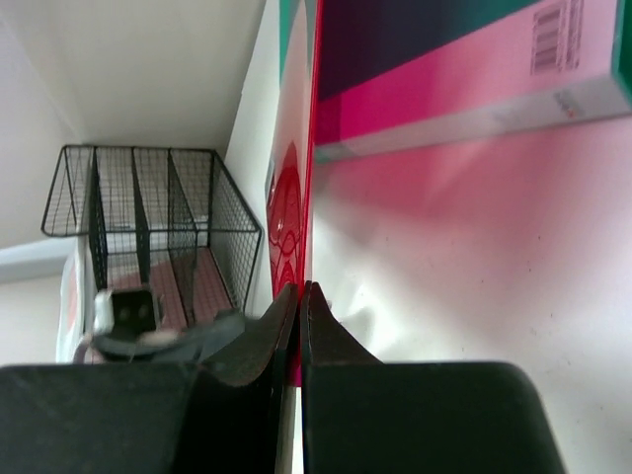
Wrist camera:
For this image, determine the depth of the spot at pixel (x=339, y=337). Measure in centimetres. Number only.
9.1

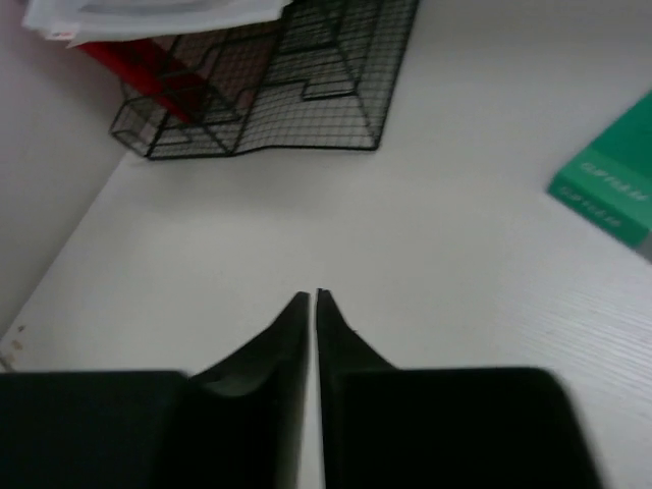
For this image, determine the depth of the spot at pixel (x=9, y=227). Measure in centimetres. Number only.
58.5

